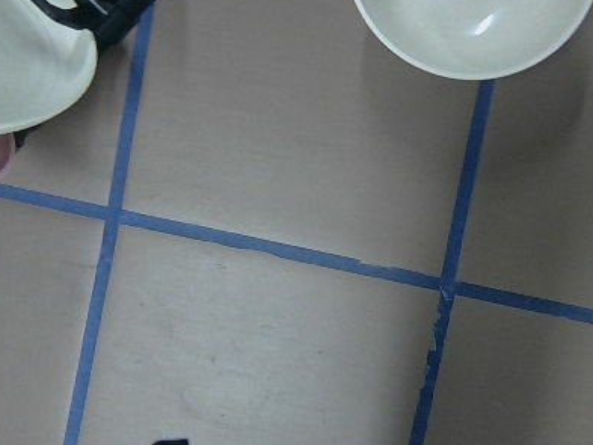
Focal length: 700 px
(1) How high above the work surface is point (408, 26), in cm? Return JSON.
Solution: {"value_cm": 2.3}
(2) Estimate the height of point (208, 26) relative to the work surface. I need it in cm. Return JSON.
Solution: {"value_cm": 0.0}
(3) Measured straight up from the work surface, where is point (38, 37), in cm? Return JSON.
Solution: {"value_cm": 2.8}
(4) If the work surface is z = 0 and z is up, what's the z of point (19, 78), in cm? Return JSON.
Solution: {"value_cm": 6.0}
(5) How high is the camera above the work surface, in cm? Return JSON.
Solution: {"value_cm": 48.8}
